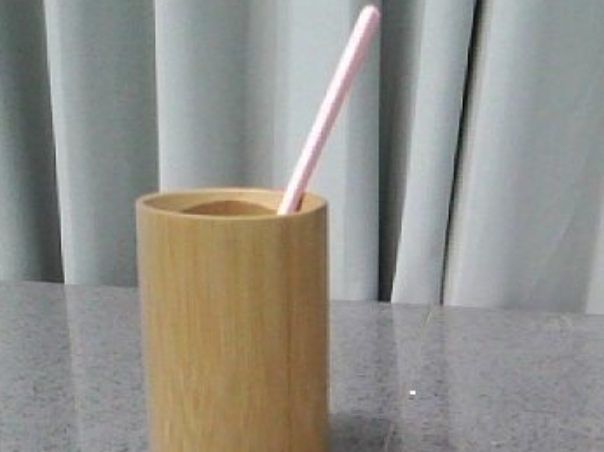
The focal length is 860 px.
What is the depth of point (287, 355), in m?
0.342
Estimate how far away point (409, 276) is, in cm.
70.0
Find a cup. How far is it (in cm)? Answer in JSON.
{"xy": [231, 273], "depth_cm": 32.5}
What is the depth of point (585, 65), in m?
0.666
